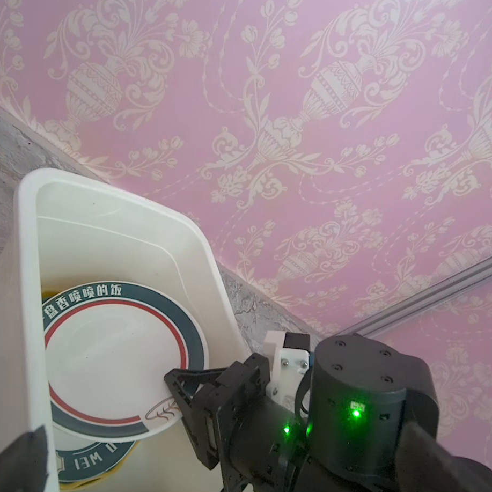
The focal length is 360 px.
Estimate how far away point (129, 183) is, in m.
0.698
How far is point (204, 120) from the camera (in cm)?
62.3
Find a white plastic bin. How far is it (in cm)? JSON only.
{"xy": [88, 232], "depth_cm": 39.4}
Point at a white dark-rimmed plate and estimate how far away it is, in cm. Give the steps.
Pixel: (120, 332)
Endpoints: (120, 282), (133, 440)
Span in the image = √((133 - 120)² + (440 - 282)²) = 159 px
True span ≈ 15.1 cm
Distance from the camera = focal length · true span / span in the image = 360 · 15.1 / 159 = 34.2 cm
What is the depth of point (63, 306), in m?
0.367
